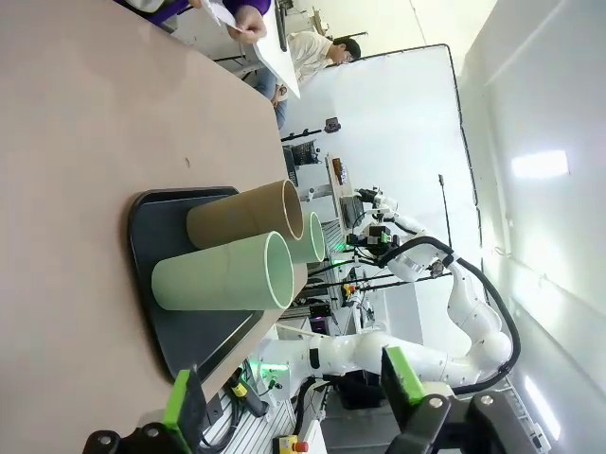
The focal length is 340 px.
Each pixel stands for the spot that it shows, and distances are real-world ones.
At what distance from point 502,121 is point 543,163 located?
34.01 inches

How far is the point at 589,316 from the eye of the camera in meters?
2.067

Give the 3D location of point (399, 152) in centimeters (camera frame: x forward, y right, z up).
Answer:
(313.5, 97.6, 78.2)

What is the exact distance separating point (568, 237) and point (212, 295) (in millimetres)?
3169

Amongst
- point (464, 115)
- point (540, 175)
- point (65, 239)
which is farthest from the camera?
point (464, 115)

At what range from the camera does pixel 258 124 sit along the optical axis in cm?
87.7

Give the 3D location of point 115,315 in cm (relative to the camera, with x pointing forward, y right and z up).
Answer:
(32.1, -19.2, -8.6)

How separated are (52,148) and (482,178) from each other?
4.124 meters

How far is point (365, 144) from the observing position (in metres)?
3.169

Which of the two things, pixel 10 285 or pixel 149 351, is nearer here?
pixel 10 285

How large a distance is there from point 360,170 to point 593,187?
7.025 ft

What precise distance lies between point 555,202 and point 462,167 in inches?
39.32

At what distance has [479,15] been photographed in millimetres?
3084

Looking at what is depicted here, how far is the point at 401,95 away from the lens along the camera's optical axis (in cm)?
301.6

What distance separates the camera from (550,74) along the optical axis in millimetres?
2115

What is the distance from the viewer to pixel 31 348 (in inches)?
8.34

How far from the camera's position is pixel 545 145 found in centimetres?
248.0

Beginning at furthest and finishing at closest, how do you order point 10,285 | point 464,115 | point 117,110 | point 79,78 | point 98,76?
point 464,115 → point 117,110 → point 98,76 → point 79,78 → point 10,285

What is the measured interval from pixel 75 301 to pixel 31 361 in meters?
0.077

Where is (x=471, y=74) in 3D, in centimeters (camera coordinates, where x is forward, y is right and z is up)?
(333.0, 201.4, 185.6)

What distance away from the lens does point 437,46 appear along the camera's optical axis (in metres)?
2.865

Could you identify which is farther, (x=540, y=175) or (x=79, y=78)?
(x=540, y=175)

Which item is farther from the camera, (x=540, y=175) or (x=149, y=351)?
(x=540, y=175)
